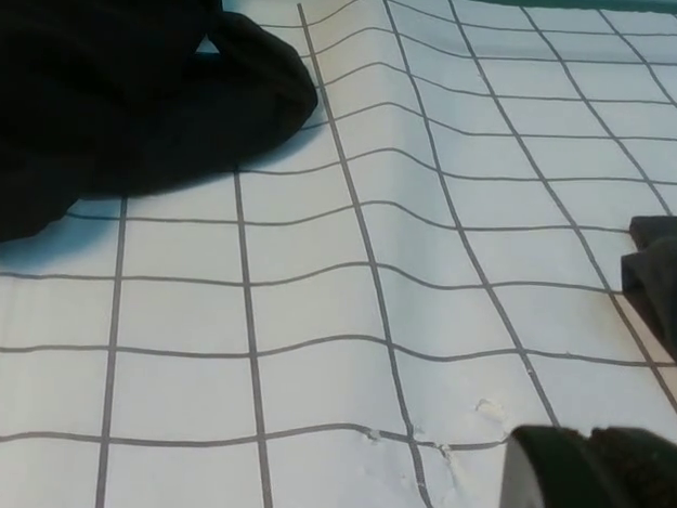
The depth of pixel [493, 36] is 56.7 centimeters.
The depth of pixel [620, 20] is 61.2 centimeters.
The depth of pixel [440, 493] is 29.9 centimeters.
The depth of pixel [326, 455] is 30.2 centimeters.
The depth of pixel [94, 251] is 36.3 centimeters.
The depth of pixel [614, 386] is 35.2 centimeters.
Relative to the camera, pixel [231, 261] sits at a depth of 37.2 centimeters.
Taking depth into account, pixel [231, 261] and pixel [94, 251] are 5.2 centimeters apart.
